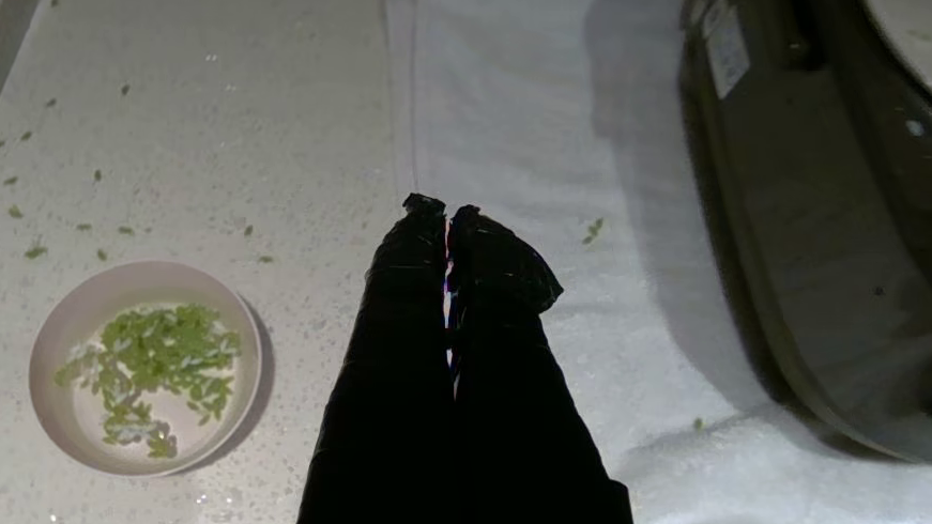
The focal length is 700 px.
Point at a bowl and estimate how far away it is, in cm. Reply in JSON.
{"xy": [137, 283], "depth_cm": 39.9}
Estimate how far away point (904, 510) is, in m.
0.417
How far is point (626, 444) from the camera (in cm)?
41.9
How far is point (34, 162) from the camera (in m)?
0.461
